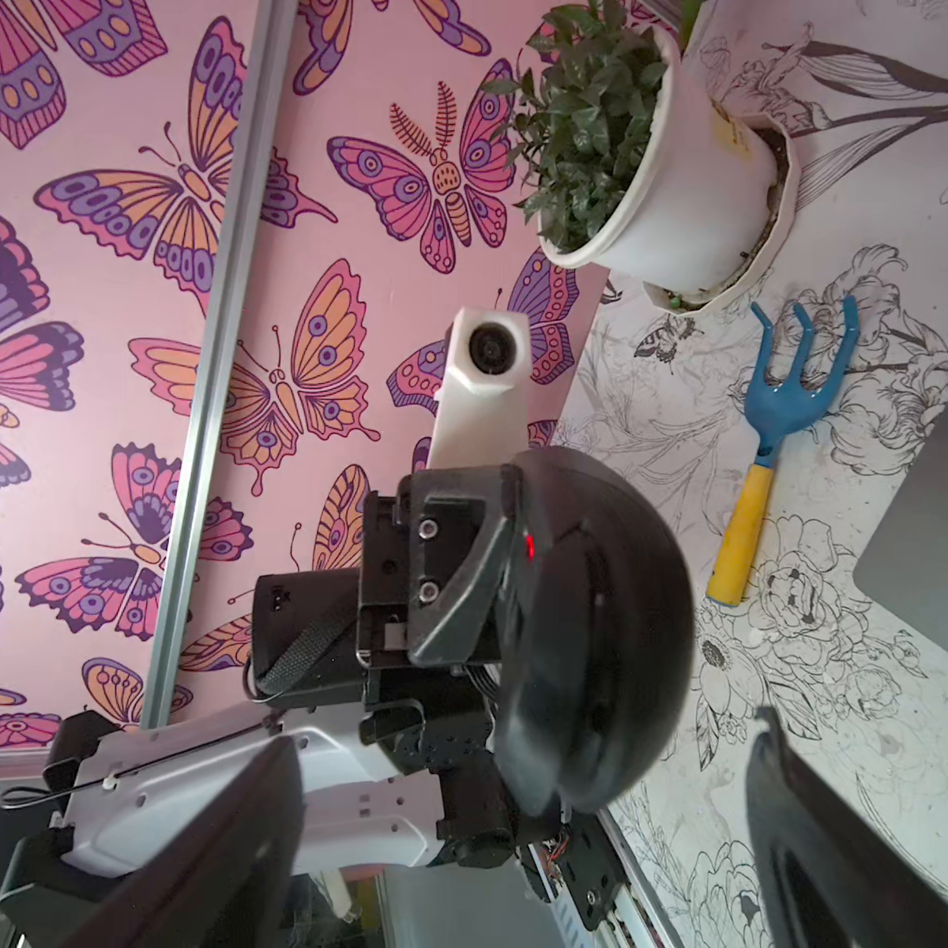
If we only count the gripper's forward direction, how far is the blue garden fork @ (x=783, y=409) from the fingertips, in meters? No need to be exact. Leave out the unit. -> 0.31
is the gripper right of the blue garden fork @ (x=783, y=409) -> No
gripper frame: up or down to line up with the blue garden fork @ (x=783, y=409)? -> down
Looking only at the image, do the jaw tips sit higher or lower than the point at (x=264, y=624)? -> Lower
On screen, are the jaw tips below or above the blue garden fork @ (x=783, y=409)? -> Below
